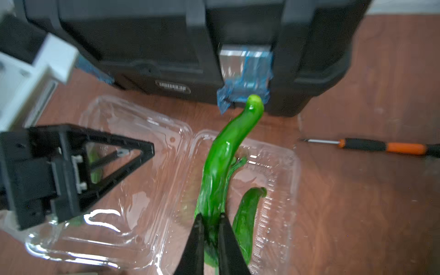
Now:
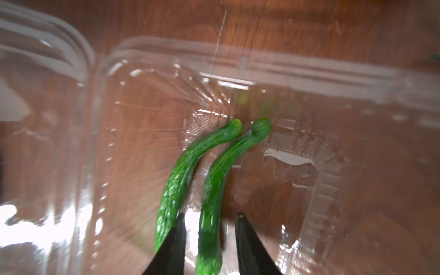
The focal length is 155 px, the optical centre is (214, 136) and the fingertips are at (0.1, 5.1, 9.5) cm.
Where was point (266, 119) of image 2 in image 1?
[245, 157]
